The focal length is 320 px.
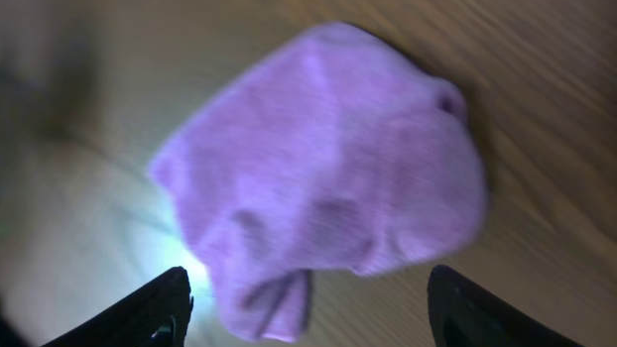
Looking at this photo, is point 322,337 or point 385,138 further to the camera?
point 322,337

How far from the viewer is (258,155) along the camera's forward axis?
0.246 m

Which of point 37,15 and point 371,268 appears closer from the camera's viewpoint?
point 371,268

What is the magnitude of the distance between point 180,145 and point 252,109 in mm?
68

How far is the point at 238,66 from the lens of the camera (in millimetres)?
261

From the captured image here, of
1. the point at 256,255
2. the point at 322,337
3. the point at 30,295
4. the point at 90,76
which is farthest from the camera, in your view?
the point at 30,295

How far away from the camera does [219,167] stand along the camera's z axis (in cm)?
25.4

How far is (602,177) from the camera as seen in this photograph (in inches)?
8.63

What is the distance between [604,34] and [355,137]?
7.06 inches

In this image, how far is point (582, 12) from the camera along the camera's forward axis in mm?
217

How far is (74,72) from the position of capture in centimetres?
28.7

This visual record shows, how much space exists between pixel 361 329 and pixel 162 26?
29.9 centimetres

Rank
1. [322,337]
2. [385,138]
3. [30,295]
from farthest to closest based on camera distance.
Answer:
[30,295]
[322,337]
[385,138]

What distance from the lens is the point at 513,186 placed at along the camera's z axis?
22.9cm

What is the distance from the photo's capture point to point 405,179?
0.219 metres

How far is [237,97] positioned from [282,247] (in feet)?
0.387

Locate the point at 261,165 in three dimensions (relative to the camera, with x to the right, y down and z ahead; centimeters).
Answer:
(-3.6, -0.6, 24.5)

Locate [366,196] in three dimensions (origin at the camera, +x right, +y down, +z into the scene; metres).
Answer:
(0.040, 0.016, 0.224)

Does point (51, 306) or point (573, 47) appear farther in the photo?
point (51, 306)

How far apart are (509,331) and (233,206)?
21.5 centimetres

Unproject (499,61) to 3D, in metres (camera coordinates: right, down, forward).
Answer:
(0.135, -0.079, 0.227)

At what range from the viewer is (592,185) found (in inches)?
8.68

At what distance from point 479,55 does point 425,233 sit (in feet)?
0.436
